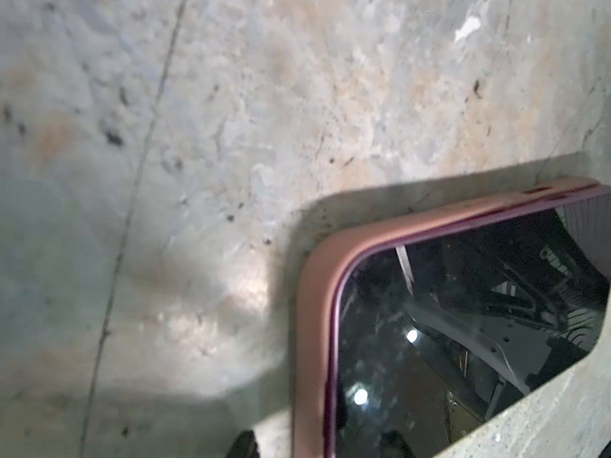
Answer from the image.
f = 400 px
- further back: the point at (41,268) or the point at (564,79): the point at (564,79)
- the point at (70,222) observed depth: 0.067 meters
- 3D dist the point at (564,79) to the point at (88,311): 0.164 meters
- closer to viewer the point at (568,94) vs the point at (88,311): the point at (88,311)
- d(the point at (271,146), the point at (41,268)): 0.046 meters
